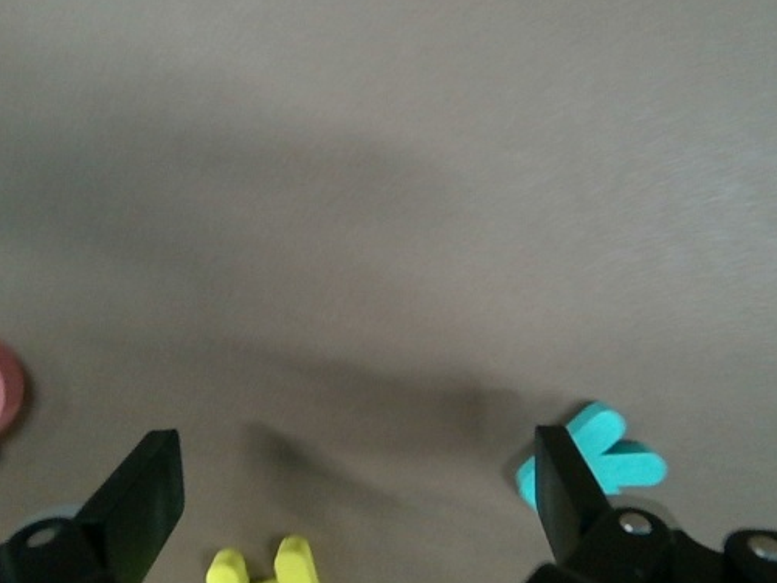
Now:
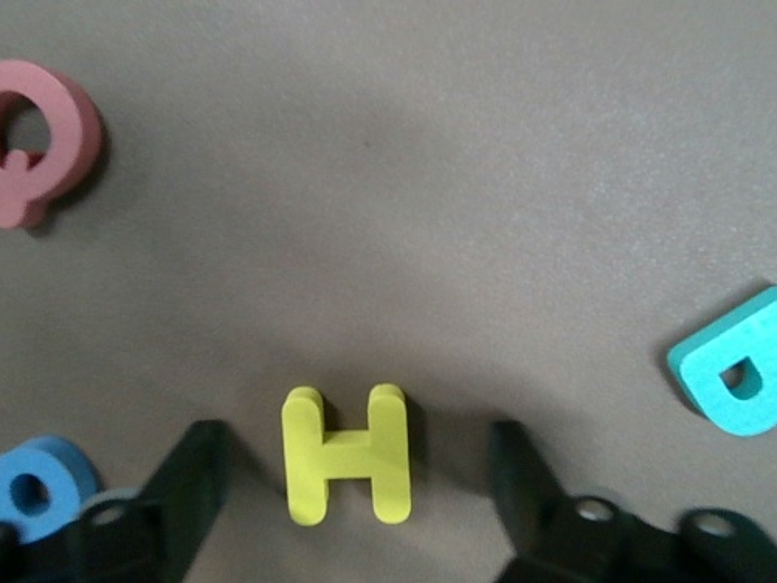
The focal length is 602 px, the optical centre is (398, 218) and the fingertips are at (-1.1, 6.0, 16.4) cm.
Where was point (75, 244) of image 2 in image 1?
[20, 466]
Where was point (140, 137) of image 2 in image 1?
[59, 369]
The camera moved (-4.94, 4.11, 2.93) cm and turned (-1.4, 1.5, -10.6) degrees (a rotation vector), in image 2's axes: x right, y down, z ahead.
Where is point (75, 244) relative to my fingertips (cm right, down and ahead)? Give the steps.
Match in image 1: (20, 466)
Lens distortion: small
Corrected for the turn = (20, 466) rotated by (1.4, -1.5, 10.6) degrees = (-38, 378)
Disparity in y = 378 - 244 = 134 px
Pixels from centre = 378 - 218 = 160 px
Depth = (focal length × move down - pixels from centre × move ahead) / disparity = (602 × 4.11 - 160 × 2.93) / 134 = (2474.22 - 468.8) / 134 = 2005.42 / 134 = 15.0 cm
Right of the camera = (x - centre x) × depth / focal length = (75 - 398) × 15.0 / 602 = -8.0 cm
Down from the camera = (y - centre y) × depth / focal length = (244 - 218) × 15.0 / 602 = 0.6 cm
From the fingertips = (right, down, depth) - fingertips = (-8.0, 0.6, 15.0) - (-1.1, 6.0, 16.4) = (-6.9, -5.4, -1.4) cm
Between the fingers? no
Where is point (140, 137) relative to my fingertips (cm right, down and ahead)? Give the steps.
Match in image 1: (59, 369)
Lens distortion: small
Corrected for the turn = (59, 369) rotated by (1.4, -1.5, 10.6) degrees = (19, 289)
Disparity in y = 289 - 137 = 152 px
Pixels from centre = 289 - 218 = 71 px
Depth = (focal length × move down - pixels from centre × move ahead) / disparity = (602 × 4.11 - 71 × 2.93) / 152 = (2474.22 - 208.03) / 152 = 2266.19 / 152 = 14.9 cm
Right of the camera = (x - centre x) × depth / focal length = (140 - 398) × 14.9 / 602 = -6.4 cm
Down from the camera = (y - centre y) × depth / focal length = (137 - 218) × 14.9 / 602 = -2.0 cm
From the fingertips = (right, down, depth) - fingertips = (-6.4, -2.0, 14.9) - (-1.1, 6.0, 16.4) = (-5.3, -8.0, -1.5) cm
Between the fingers? no
